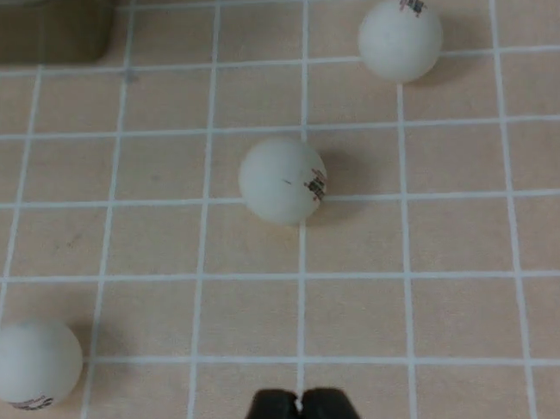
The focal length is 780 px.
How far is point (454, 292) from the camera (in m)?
0.343
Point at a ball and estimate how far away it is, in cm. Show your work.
Position in the image: (400, 38)
Edges: (357, 39), (442, 39)
Size in the image = 442 − 357 = 85 px
Actual size ≈ 3.9 cm
Distance = focal length × actual size / size in the image = 780 × 3.9 / 85 = 35.8 cm
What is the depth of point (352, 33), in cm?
40.2
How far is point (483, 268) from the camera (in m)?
0.346
